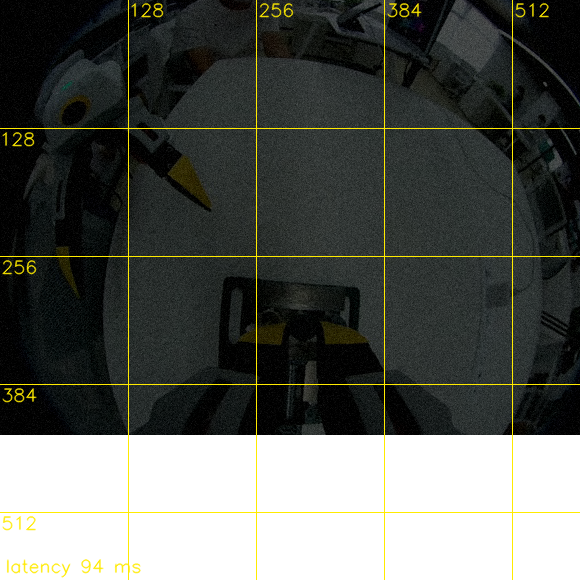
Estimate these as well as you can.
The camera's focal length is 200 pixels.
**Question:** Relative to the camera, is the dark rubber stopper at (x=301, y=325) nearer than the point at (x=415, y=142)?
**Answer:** yes

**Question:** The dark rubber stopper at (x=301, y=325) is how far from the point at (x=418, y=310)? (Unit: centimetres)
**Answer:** 16.9

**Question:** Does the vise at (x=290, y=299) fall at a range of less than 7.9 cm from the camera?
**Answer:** no

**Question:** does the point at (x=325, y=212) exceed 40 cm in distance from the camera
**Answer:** no

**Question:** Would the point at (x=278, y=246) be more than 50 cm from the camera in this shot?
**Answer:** no

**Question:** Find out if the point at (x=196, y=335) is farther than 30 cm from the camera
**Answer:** no

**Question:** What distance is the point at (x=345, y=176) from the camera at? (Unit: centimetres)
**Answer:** 23.8

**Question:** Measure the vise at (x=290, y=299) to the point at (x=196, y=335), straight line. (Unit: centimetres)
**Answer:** 11.2

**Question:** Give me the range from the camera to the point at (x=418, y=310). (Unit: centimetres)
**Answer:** 17.9

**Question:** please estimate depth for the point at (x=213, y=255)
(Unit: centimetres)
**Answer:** 18.9

